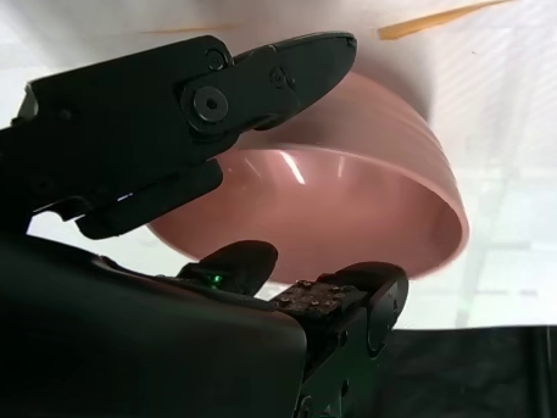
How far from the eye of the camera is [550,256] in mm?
315

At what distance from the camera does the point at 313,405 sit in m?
0.10

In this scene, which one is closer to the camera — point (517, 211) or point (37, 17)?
point (37, 17)

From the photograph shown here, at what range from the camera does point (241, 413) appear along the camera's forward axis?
2.99 inches

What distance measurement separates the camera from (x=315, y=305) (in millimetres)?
117

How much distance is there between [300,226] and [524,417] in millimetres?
580

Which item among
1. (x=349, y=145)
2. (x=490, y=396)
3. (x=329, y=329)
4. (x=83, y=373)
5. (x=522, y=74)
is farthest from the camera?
(x=490, y=396)

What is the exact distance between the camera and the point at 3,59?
0.691ft

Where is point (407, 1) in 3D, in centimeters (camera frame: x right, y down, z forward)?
(4.3, -7.0, 15.7)

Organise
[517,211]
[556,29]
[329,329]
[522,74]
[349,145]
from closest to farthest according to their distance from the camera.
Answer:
[329,329], [349,145], [556,29], [522,74], [517,211]

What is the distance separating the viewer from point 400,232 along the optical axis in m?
0.21

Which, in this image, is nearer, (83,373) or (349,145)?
(83,373)

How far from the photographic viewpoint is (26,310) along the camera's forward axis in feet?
0.19

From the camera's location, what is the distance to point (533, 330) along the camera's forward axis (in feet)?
2.16

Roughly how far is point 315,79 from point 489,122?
0.419 ft

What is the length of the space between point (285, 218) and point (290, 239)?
0.40 inches

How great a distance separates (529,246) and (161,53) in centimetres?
29.5

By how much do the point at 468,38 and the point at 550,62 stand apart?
3.4 centimetres

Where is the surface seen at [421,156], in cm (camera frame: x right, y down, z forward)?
(4.3, -1.6, 14.1)

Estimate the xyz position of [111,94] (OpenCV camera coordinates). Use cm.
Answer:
(-2.7, -1.8, 7.9)

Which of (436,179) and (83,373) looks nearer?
(83,373)

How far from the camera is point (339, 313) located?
0.12 m

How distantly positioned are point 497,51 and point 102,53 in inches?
6.07
